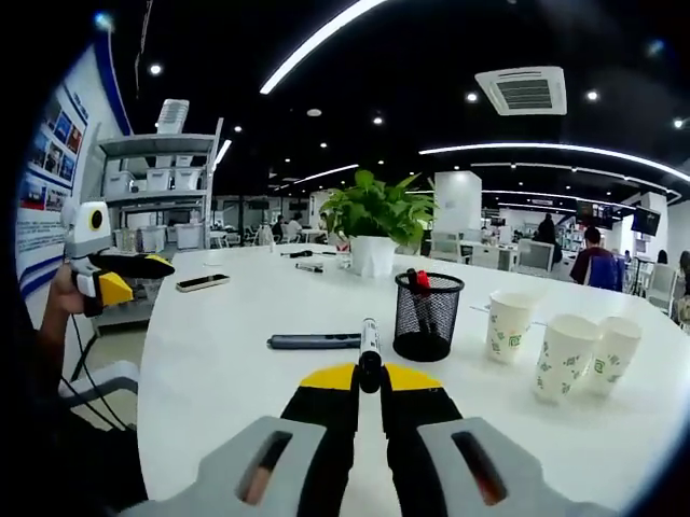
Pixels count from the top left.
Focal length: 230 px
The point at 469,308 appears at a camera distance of forty-five centimetres.
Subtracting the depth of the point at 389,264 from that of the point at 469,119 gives one hundred ninety-nine centimetres.
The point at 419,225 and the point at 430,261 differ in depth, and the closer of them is the point at 419,225.
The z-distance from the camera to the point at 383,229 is sixty-eight centimetres.
